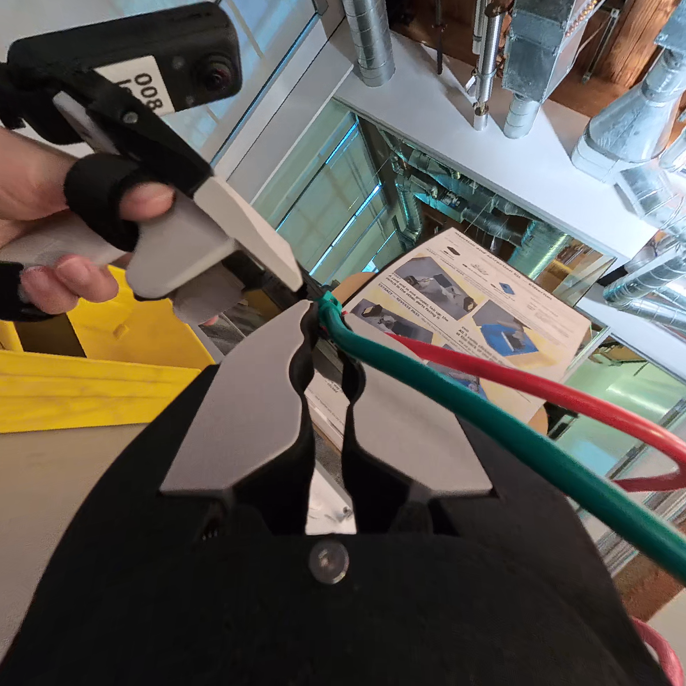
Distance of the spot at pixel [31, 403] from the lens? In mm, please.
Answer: About 280 mm.
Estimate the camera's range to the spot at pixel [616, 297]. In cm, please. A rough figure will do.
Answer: About 292 cm.
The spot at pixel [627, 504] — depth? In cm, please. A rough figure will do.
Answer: About 5 cm.
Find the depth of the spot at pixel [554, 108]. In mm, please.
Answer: About 2553 mm.
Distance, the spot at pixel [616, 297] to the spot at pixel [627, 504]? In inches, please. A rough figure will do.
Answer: About 146 in.
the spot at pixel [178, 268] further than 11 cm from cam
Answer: Yes.
